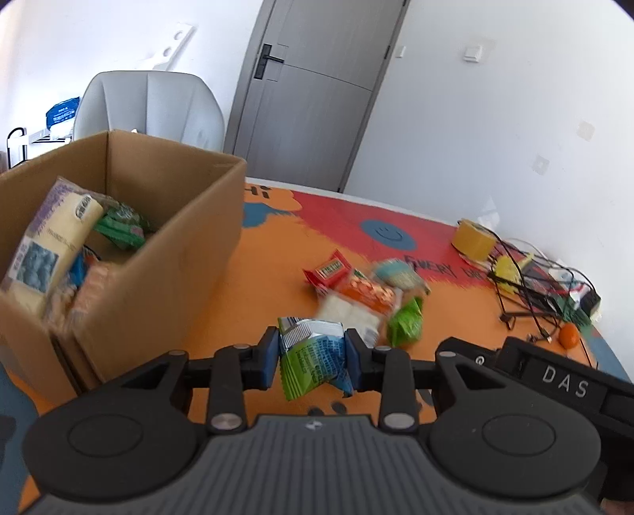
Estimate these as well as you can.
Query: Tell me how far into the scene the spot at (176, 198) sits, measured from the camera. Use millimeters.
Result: ~239 millimeters
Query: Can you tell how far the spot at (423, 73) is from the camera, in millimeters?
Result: ~1199 millimeters
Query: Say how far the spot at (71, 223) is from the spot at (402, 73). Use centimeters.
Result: ~178.5 centimeters
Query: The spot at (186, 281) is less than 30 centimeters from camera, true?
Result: yes
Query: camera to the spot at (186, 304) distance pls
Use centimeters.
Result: ~15.6 centimeters
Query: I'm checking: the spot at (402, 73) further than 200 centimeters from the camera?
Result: no
